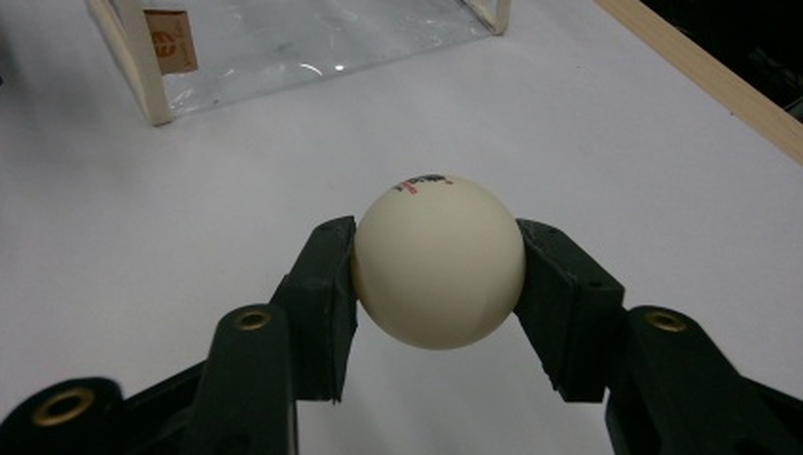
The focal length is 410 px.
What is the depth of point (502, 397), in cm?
17.0
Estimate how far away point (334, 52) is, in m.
0.271
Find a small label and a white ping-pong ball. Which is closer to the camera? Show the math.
Small label: pixel (169, 23), depth ~ 18.3 cm
White ping-pong ball: pixel (438, 260), depth ~ 6.7 cm
Comparison: 6.7 < 18.3
Answer: white ping-pong ball
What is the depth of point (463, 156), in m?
0.238
